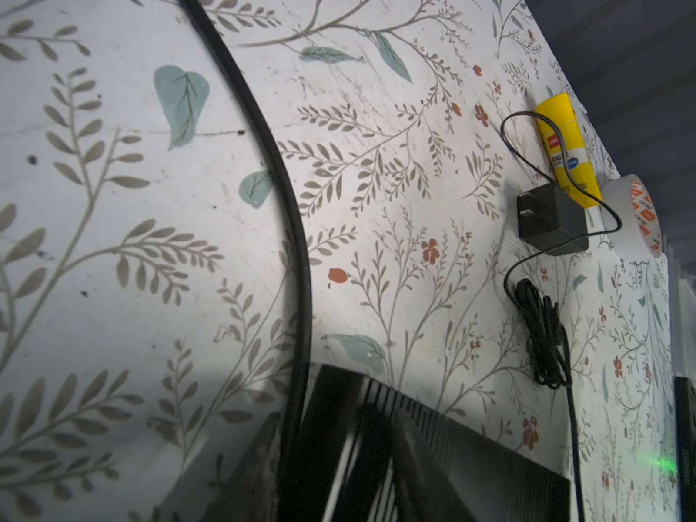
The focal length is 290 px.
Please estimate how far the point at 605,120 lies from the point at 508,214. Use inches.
I'd say 12.6 in.
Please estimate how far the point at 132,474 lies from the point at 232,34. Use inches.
I'd say 6.1 in.
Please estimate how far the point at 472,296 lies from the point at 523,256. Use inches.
I'd say 2.9 in.
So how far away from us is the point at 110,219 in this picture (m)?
Approximately 0.088 m.
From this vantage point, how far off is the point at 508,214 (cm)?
22.3 cm.
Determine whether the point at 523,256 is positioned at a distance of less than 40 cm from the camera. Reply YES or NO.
YES
